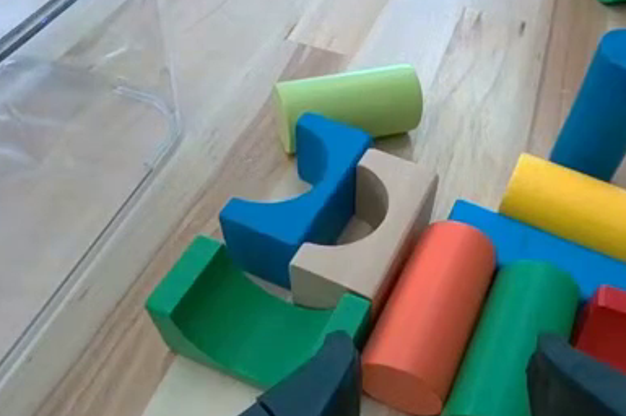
If the blue cylinder at (612, 103) were mistakenly moved to exactly where the orange cylinder at (430, 316) is, would it shift to the left or right?
Answer: Left
If someone wants to set a spoon beside the blue cylinder at (612, 103) on the side opposite the gripper, which side, left or right, in the camera's view should they use?
Answer: Right
For a narrow frame that holds only half the photo, left or right, which half should go in so the green cylinder at (506, 359) is excluded?
Answer: Left
Which way should a virtual pan shift the view, left or right, so that the green cylinder at (506, 359) drifts toward the centre?
Answer: Right
Does the orange cylinder at (430, 316) appear somewhere other than right of the photo's centre?
Answer: No
